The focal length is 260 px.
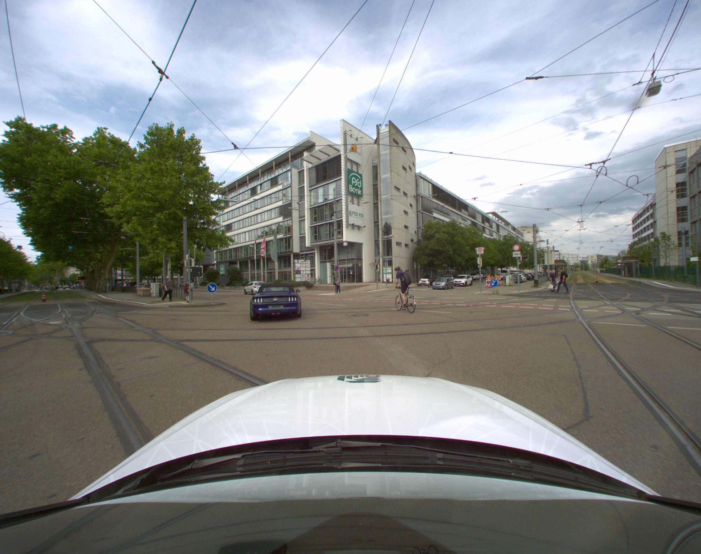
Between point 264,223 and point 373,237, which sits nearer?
point 373,237

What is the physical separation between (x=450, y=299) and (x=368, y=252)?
2721cm

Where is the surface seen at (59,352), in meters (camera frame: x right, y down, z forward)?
(-6.65, 1.71, 5.89)

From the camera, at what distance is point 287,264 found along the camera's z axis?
53342 millimetres

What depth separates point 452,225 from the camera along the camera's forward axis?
4204 centimetres

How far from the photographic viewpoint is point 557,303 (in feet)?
42.5

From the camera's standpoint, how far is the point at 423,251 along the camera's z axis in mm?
42934

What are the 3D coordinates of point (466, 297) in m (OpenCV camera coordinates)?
(7.77, 1.49, 18.29)

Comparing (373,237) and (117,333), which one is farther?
(373,237)

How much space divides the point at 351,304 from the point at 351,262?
91.8 ft

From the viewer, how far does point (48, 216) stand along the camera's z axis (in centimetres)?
2834

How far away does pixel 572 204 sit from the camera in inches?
638

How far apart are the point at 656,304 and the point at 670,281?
77.1 feet

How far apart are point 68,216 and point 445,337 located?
4392 cm

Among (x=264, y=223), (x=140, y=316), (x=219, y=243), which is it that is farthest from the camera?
(x=264, y=223)

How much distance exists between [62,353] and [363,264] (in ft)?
124

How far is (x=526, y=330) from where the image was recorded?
6936mm

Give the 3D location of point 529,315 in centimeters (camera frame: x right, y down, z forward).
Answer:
(617, 140, 927)

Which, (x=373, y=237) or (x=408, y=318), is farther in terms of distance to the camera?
(x=373, y=237)

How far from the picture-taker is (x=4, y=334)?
8537 millimetres

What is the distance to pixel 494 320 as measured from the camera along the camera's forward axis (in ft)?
27.6

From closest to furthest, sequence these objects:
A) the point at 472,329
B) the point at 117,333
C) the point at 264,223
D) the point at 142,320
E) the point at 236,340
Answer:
the point at 236,340 → the point at 472,329 → the point at 117,333 → the point at 142,320 → the point at 264,223

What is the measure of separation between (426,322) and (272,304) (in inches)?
204
